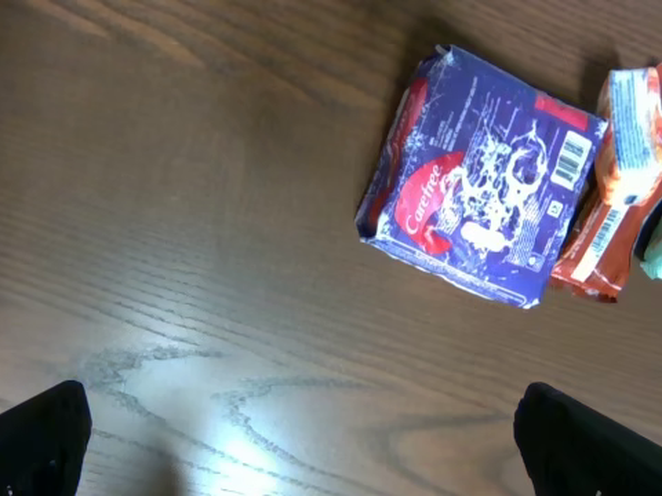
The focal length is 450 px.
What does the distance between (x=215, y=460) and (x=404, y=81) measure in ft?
0.978

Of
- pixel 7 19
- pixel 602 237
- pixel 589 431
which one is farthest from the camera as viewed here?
pixel 602 237

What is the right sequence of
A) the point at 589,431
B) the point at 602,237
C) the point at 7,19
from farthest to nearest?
the point at 602,237 > the point at 7,19 > the point at 589,431

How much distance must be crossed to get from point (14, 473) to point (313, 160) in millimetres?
256

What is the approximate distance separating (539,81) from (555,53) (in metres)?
0.023

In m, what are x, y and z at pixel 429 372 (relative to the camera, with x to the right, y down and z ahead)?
(0.072, 0.093, 0.337)

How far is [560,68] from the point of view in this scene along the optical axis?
0.328 m

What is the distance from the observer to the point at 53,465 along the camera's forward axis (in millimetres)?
81

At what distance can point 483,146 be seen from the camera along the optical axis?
0.260 meters

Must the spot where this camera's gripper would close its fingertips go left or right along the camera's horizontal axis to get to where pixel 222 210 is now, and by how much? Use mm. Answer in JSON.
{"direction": "left", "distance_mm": 66}

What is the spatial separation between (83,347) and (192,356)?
0.238 ft

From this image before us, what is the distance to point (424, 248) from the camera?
0.266 meters

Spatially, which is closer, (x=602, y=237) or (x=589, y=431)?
(x=589, y=431)

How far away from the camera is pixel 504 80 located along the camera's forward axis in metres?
0.267

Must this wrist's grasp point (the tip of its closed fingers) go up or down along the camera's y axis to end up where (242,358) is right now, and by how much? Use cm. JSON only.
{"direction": "down", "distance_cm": 4.4}

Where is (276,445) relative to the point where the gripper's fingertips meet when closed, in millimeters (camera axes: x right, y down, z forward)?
(-33, 110, 227)

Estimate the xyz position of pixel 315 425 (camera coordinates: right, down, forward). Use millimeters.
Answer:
(-12, 129, 326)

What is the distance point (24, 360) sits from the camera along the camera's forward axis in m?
0.284

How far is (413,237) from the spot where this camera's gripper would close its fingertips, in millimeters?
182

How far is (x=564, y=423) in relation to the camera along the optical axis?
0.080 m

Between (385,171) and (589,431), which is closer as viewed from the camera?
(589,431)

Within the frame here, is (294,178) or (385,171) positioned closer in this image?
(385,171)

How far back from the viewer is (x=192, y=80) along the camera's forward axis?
285 mm

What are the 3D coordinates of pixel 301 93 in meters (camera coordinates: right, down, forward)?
(-0.020, -0.103, 0.298)

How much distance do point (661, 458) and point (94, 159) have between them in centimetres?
30.4

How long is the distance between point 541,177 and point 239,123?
19.0 centimetres

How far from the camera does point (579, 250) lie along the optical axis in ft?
1.045
